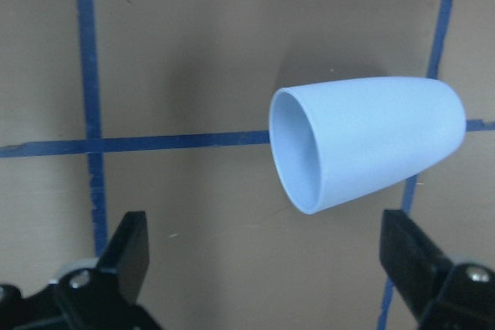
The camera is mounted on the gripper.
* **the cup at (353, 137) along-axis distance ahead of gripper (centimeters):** 6.4
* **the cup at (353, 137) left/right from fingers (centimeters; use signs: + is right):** 5.3
